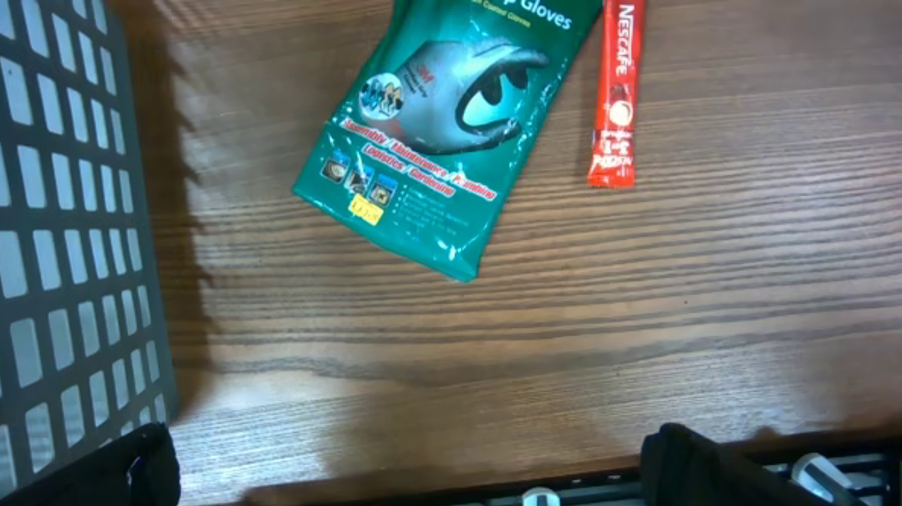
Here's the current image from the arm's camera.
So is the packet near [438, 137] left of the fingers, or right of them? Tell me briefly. From what I can see, right.
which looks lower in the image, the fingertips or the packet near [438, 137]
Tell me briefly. The fingertips are lower in the image.
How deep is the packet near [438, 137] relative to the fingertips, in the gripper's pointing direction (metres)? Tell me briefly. Around 0.27 metres to go.
